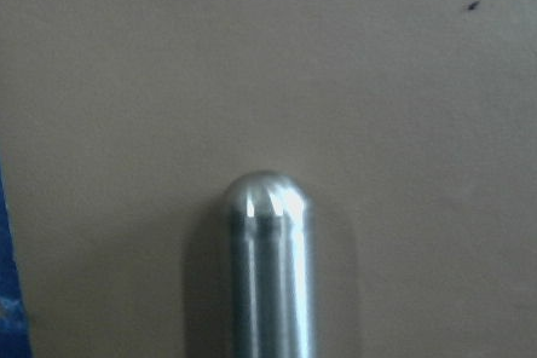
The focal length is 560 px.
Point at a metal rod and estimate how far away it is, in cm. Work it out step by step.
Pixel: (269, 209)
Opposite edges: (231, 281), (312, 279)
Size in pixels = sqrt((312 - 231)**2 + (281 - 279)**2) = 81 px
Actual size ~ 2.1 cm
Distance from the camera = focal length * actual size / size in pixels = 560 * 2.1 / 81 = 14.5 cm
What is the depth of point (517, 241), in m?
0.15
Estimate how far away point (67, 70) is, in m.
0.15
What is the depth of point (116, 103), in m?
0.15
